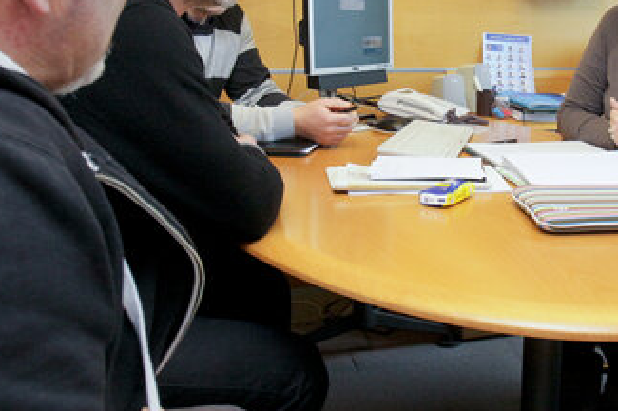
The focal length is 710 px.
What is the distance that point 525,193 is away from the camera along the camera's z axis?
44.6 inches

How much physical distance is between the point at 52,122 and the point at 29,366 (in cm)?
17

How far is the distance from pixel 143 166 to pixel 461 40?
1988mm

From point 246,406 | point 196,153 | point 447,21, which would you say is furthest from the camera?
point 447,21

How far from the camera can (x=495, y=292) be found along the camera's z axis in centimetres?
85

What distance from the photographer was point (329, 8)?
2100 mm

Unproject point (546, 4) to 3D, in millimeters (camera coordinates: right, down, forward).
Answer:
(1013, -855, 2816)

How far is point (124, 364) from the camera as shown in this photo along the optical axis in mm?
705

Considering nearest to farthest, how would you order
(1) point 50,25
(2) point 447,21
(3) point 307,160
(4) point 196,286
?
(1) point 50,25 < (4) point 196,286 < (3) point 307,160 < (2) point 447,21

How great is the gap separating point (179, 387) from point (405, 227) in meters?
0.44

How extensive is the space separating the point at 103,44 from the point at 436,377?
186cm

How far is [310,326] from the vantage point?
2.66m

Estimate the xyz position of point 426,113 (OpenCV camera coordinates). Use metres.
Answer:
(0.36, -0.28, 2.10)

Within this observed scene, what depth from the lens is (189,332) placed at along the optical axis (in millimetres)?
1310

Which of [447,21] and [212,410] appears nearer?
[212,410]

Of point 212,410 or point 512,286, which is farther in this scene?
point 212,410

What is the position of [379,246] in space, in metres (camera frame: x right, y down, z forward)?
(0.10, 0.06, 1.02)

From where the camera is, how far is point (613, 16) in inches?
77.0

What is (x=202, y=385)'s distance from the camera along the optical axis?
4.07ft

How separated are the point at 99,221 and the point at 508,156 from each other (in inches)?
39.5

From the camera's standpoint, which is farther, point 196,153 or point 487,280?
point 196,153

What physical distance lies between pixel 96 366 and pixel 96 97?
0.64 metres

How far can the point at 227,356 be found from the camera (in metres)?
1.27
